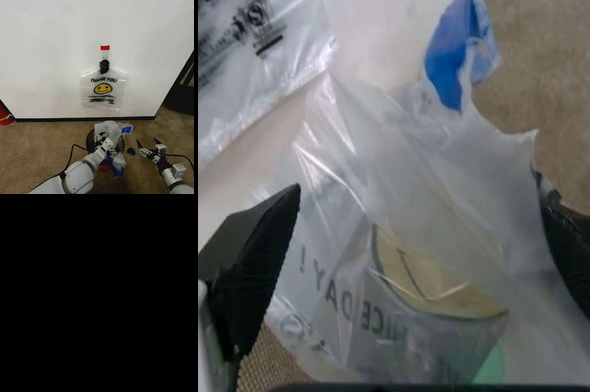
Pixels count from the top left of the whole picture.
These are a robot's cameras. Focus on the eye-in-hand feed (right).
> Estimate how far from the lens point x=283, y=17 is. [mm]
Estimated at 344 millimeters.
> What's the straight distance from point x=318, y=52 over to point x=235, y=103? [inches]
Best guess: 4.6 inches.
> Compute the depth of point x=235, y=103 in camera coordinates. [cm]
That's 35.1 centimeters.
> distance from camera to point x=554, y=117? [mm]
Maybe 535 millimeters.
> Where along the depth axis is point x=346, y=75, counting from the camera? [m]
Estimated at 0.487 meters.
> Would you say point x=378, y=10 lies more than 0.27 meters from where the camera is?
yes
